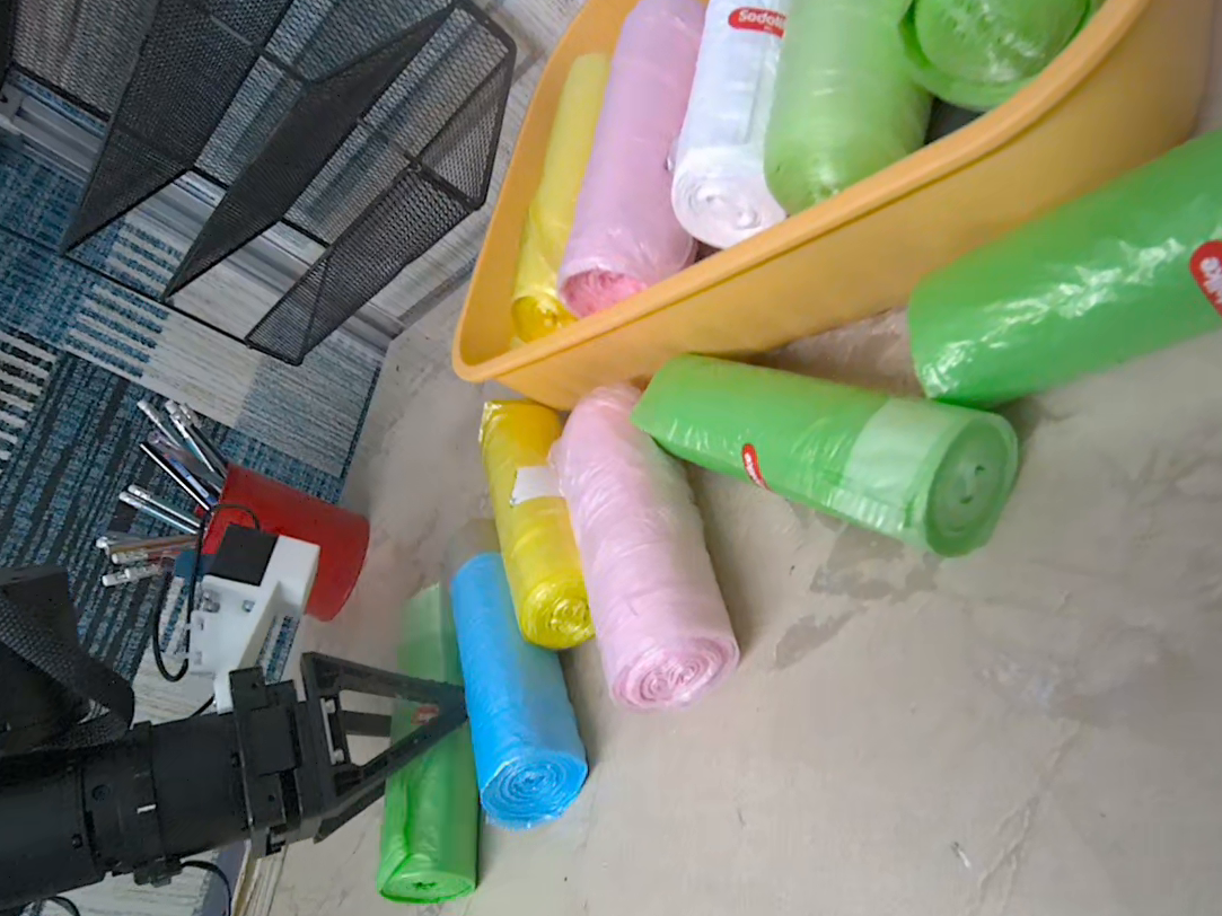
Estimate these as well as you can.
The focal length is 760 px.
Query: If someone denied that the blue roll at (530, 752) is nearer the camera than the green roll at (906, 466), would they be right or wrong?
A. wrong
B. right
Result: B
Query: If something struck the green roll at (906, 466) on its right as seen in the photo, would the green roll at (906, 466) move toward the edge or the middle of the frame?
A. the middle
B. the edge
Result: A
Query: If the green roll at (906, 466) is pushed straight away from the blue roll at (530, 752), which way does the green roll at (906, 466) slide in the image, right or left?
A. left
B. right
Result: B
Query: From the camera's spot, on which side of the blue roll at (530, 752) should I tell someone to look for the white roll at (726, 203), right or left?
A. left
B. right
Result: B
